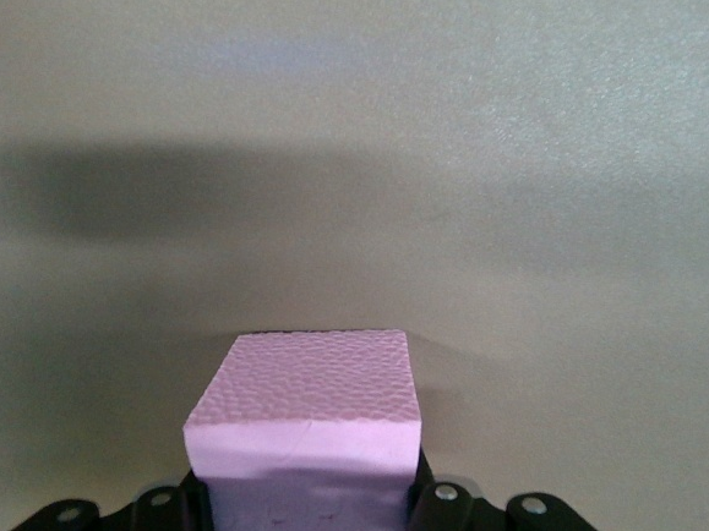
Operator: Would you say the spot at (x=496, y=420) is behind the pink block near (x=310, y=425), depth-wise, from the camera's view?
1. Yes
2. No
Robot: 1
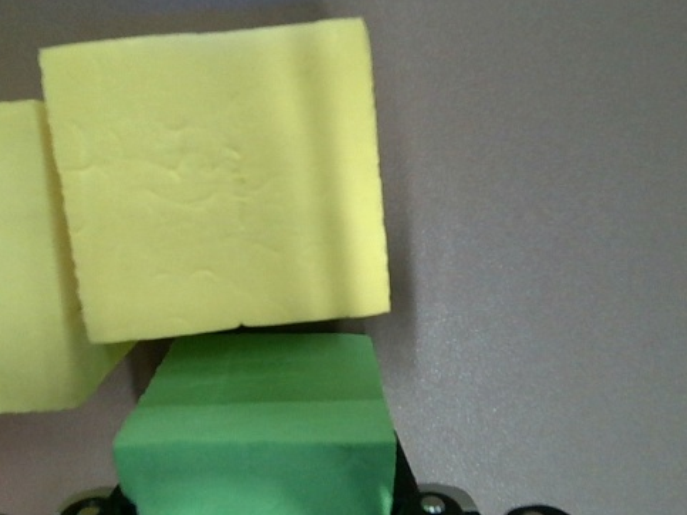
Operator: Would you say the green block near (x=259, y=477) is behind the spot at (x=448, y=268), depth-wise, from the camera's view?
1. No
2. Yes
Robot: 1
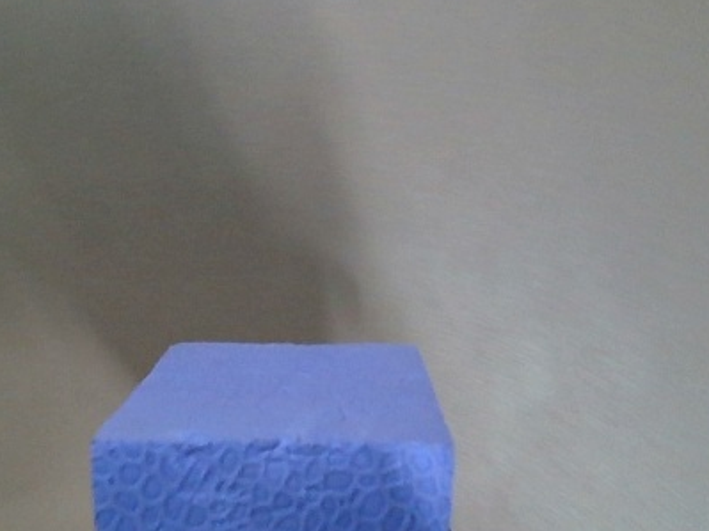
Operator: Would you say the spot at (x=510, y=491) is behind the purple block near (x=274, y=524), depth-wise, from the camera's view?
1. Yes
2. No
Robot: 1
